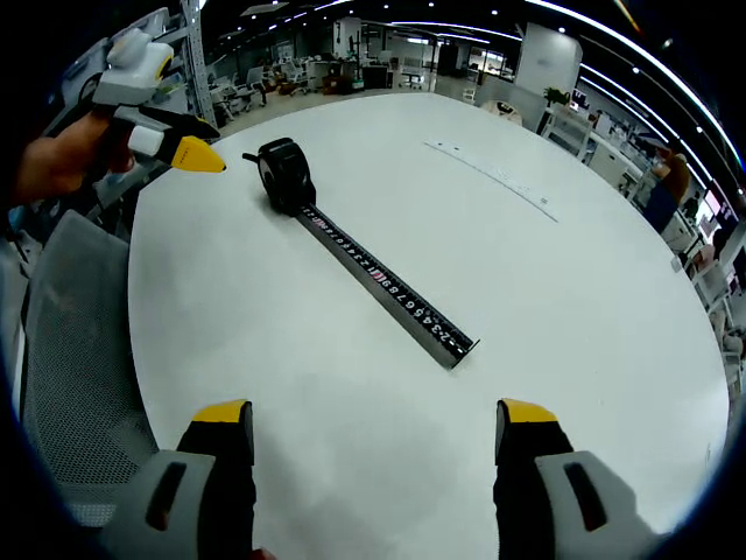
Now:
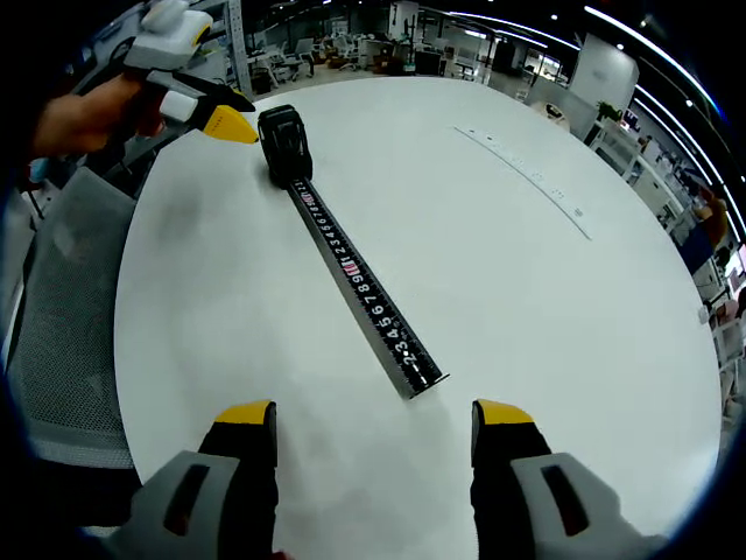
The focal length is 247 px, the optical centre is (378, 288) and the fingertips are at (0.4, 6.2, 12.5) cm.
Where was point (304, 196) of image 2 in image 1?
[316, 221]
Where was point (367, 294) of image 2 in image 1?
[398, 294]
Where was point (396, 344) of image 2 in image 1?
[432, 328]
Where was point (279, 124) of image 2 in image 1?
[284, 157]
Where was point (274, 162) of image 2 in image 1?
[278, 192]
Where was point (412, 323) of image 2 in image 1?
[440, 310]
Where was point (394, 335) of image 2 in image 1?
[428, 321]
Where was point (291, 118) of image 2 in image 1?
[295, 150]
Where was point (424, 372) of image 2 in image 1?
[459, 343]
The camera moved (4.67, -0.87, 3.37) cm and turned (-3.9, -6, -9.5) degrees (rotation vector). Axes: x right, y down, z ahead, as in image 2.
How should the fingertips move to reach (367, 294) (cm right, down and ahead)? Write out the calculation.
Same point in image 1: (398, 294)
Lens distortion: small
Without the rotation = (398, 294) rotated by (3.9, 6, 9.5) degrees = (424, 283)
Parallax in x = 424 − 367 = 57 px
Pixels from centre = 424 − 378 = 46 px
Depth = (focal length × move right − pixels from centre × move ahead) ÷ parallax = (247 × 4.67 − 46 × 3.37) ÷ 57 = (1153.49 − 155.02) ÷ 57 = 998.47 ÷ 57 = 17.5 cm
Right of the camera = (x − centre x) × depth ÷ focal length = (367 − 378) × 17.5 ÷ 247 = -0.8 cm
Down from the camera = (y − centre y) × depth ÷ focal length = (294 − 288) × 17.5 ÷ 247 = 0.4 cm
Offset = (right, down, depth) − fingertips = (-0.8, 0.4, 17.5) − (0.4, 6.2, 12.5) = (-1.2, -5.8, 5.0) cm
If I closed now, would that point be between the fingertips? no
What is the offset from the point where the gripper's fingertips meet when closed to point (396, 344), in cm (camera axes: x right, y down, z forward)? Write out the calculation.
Same point in image 1: (432, 328)
Lens distortion: small
Without the rotation = (432, 328) rotated by (3.9, 6, 9.5) degrees = (453, 322)
Parallax in x = 453 − 396 = 57 px
Pixels from centre = 453 − 378 = 75 px
Depth = (focal length × move right − pixels from centre × move ahead) ÷ parallax = (247 × 4.67 − 75 × 3.37) ÷ 57 = (1153.49 − 252.75) ÷ 57 = 900.74 ÷ 57 = 15.8 cm
Right of the camera ≈ 1.2 cm
Down from the camera ≈ 3.7 cm
Offset = (right, down, depth) − fingertips = (1.2, 3.7, 15.8) − (0.4, 6.2, 12.5) = (0.8, -2.5, 3.3) cm
If I closed now, would that point be between the fingertips? no
